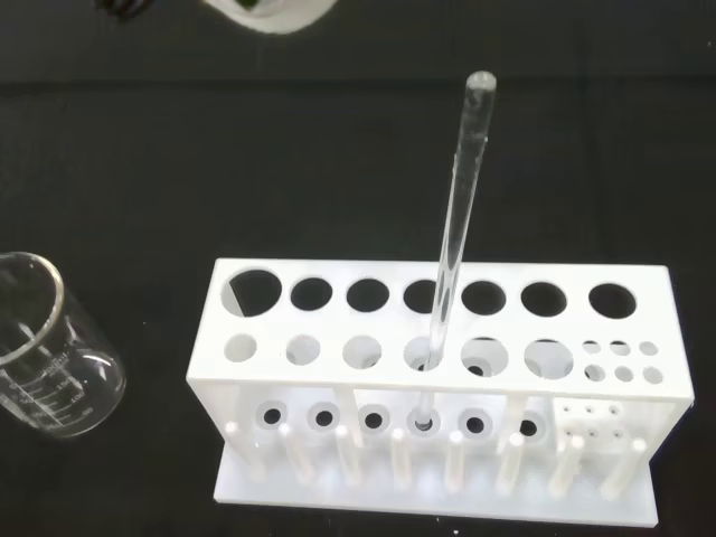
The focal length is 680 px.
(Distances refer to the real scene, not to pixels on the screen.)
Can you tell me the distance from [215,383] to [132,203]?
0.781ft

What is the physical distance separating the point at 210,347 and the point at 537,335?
154 millimetres

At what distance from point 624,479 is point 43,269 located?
309mm

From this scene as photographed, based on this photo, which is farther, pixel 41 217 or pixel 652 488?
pixel 41 217

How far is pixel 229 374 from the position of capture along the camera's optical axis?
317 millimetres

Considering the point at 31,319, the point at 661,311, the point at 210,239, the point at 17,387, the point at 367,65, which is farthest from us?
the point at 367,65

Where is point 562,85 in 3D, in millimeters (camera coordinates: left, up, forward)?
(-161, 148, 552)

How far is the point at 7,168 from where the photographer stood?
540 millimetres

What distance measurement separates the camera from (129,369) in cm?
42.6

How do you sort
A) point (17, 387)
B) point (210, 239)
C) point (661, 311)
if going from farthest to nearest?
point (210, 239), point (17, 387), point (661, 311)

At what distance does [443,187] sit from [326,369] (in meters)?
0.225

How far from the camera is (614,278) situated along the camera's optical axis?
1.086ft

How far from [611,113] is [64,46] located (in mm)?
481

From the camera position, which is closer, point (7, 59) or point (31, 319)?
point (31, 319)

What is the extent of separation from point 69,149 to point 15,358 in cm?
27.0

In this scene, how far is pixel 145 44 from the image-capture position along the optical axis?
62.3 centimetres

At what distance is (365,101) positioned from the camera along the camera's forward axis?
55.8 cm

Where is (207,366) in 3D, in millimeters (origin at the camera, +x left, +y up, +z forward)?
(72, -46, 321)

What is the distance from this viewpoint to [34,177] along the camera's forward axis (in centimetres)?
53.2

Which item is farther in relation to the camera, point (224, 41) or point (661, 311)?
point (224, 41)

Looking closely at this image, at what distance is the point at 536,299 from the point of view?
1.425 ft

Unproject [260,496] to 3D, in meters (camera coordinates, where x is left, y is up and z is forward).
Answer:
(0.054, -0.122, 0.368)

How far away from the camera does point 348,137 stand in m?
0.535
